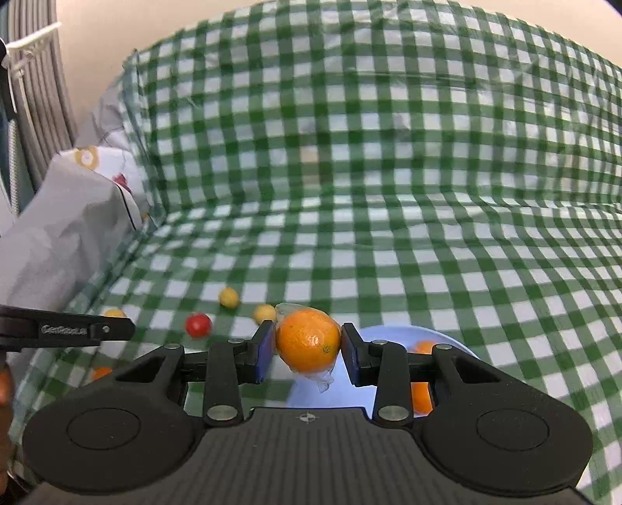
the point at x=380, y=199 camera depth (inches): 21.0
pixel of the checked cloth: x=388, y=194
